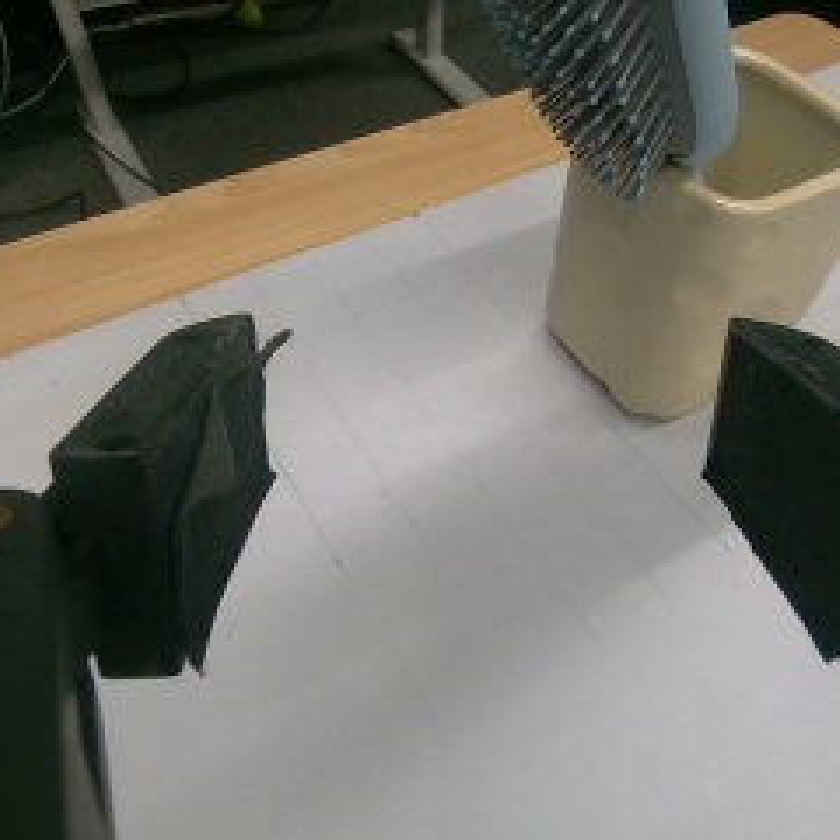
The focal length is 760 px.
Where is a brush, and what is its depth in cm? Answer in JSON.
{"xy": [624, 61], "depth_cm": 18.8}
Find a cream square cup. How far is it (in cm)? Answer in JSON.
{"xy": [722, 250], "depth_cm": 22.8}
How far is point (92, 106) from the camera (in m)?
1.444
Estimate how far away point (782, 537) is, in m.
0.096
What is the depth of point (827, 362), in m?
0.095
